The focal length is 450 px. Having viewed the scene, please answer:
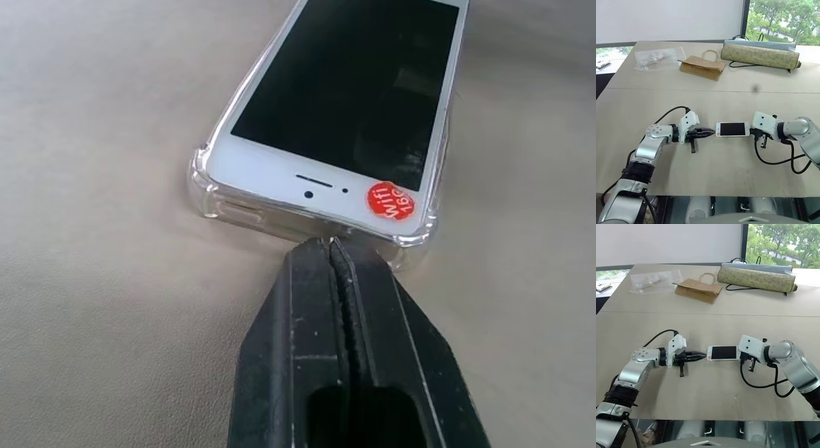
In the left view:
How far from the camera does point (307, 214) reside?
0.10 m

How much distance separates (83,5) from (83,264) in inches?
4.29

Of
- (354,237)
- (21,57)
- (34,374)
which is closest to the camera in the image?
(34,374)

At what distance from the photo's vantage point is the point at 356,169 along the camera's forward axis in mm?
112

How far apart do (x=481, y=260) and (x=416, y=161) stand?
0.03 meters

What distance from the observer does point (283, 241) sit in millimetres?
111

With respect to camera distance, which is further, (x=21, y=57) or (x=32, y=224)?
(x=21, y=57)

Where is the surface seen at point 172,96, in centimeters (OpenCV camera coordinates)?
(-3.7, -3.8, 13.4)

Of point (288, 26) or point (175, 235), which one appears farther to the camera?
point (288, 26)

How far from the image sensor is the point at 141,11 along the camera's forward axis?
0.16 m

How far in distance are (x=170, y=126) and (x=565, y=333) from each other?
0.11 metres

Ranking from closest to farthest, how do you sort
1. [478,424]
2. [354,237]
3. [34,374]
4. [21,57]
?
1. [478,424]
2. [34,374]
3. [354,237]
4. [21,57]

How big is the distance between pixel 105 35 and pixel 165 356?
11.4cm

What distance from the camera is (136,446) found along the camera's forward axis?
78 mm

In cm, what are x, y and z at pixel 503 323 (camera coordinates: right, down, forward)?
(4.7, 2.3, 10.2)

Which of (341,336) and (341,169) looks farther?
(341,169)

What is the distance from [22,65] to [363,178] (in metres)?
0.11

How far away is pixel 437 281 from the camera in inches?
4.29

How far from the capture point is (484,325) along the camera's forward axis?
102 mm

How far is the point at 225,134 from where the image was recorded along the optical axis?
0.11m

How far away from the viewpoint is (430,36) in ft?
0.47

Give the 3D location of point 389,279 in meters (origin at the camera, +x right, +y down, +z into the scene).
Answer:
(0.015, 0.009, 0.075)

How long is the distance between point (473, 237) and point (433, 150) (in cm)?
2.5
